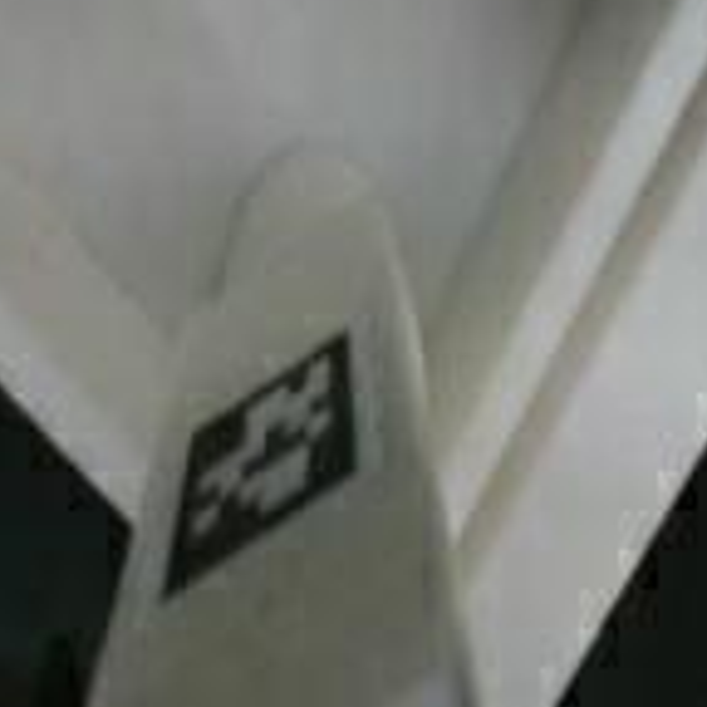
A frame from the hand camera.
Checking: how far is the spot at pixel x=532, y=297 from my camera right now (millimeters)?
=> Looks like 116 mm.
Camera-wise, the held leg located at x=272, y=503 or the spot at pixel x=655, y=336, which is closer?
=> That would be the held leg located at x=272, y=503.
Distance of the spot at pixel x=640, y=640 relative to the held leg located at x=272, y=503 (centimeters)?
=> It's about 11.3 cm.
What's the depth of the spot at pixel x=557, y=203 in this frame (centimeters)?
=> Approximately 11.9 cm.
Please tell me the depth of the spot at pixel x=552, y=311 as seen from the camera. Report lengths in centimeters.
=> Close to 11.7 cm.
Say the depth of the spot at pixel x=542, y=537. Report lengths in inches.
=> Looks like 4.9 in.
